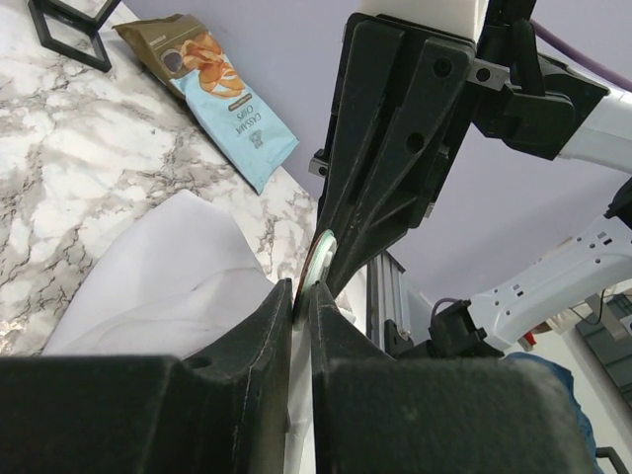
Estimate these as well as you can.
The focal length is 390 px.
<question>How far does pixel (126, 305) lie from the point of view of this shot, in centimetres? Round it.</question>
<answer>27</answer>
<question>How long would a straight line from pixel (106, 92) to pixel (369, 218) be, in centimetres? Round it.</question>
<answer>40</answer>
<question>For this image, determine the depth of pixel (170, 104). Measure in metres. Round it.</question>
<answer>0.52</answer>
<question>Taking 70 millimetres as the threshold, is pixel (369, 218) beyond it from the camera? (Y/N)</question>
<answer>Y</answer>
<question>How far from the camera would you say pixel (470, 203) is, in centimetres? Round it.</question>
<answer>75</answer>
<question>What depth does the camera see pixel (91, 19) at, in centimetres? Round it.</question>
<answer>45</answer>
